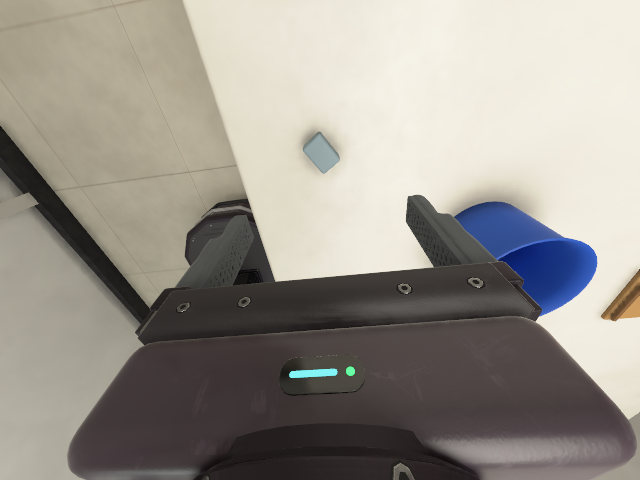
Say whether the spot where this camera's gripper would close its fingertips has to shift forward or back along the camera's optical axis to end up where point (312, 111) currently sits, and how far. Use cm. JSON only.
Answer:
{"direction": "forward", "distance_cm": 16.9}

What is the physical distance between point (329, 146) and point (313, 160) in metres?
0.031

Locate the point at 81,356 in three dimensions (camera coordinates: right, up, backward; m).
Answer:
(-1.361, -0.665, -1.308)

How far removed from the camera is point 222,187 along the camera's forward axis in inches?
46.90

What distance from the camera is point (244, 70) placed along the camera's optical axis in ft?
1.004

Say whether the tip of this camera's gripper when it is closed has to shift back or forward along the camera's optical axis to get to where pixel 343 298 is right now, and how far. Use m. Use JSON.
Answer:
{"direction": "back", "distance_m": 0.093}

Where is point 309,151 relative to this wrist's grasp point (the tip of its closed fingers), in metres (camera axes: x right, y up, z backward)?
(-0.020, 0.114, -0.173)

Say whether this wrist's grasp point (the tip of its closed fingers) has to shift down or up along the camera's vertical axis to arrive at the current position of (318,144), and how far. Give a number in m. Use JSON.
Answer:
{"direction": "up", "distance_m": 0.122}

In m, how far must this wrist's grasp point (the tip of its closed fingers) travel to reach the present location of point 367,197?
0.261

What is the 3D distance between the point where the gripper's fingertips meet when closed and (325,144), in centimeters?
20.7

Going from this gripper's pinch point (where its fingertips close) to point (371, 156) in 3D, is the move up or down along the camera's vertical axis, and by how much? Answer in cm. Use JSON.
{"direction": "up", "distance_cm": 11.8}

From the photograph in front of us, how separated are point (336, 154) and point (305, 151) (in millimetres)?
46

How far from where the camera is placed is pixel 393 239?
0.454 m

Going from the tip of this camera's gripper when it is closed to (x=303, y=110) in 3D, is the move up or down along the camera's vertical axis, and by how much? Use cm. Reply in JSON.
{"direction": "up", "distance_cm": 17.1}

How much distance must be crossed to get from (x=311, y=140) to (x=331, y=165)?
0.046 m

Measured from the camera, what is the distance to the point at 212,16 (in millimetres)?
277

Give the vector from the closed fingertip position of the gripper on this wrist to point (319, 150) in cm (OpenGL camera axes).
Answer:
(-0.5, 11.5, -17.2)

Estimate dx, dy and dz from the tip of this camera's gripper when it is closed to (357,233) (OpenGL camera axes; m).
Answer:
(0.069, -0.003, -0.283)

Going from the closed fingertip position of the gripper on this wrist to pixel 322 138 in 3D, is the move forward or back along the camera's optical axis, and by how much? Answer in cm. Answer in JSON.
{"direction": "forward", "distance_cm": 16.4}

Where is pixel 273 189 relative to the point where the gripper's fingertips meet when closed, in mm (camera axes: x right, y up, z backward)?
(-85, 72, -235)
